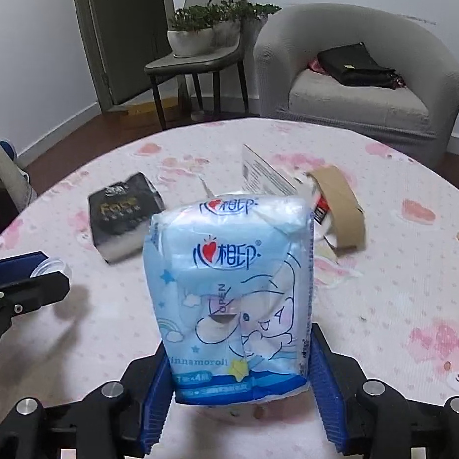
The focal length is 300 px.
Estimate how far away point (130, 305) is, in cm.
18.1
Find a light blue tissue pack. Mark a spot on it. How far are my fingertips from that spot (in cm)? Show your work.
Where the fingertips would meet: pixel (245, 336), depth ≈ 12.9 cm
Light blue tissue pack: pixel (228, 263), depth ≈ 9.3 cm
Forward = object depth - fingertip depth = 9.3 - 12.9 = -3.6 cm
Right of the fingertips ≈ -0.6 cm
Down from the fingertips ≈ -3.3 cm
Distance = √(forward² + right² + down²) = √((-3.6)² + (-0.6)² + (-3.3)²) = 4.9 cm
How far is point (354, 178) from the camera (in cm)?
25.4
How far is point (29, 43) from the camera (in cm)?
124.8
